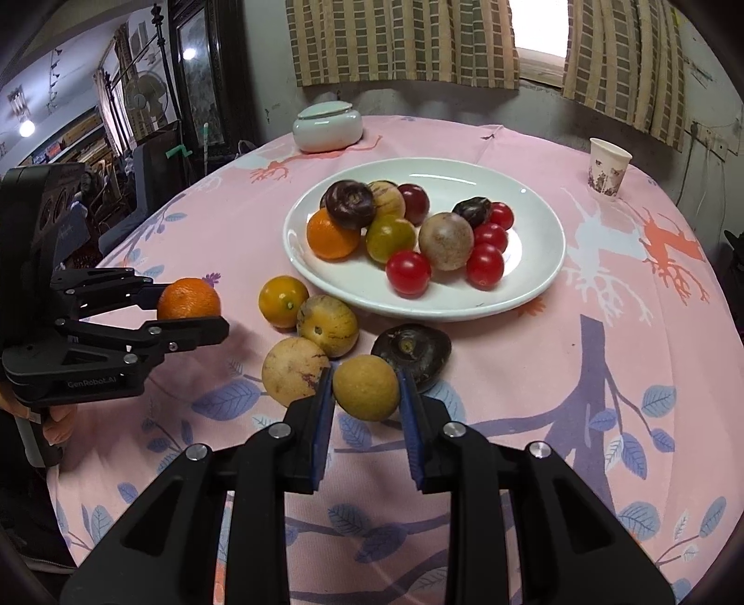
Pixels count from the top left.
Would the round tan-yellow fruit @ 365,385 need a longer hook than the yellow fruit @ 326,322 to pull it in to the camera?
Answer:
no
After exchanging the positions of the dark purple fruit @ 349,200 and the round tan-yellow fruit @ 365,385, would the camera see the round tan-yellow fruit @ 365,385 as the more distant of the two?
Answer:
yes
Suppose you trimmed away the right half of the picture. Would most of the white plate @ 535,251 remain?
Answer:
no
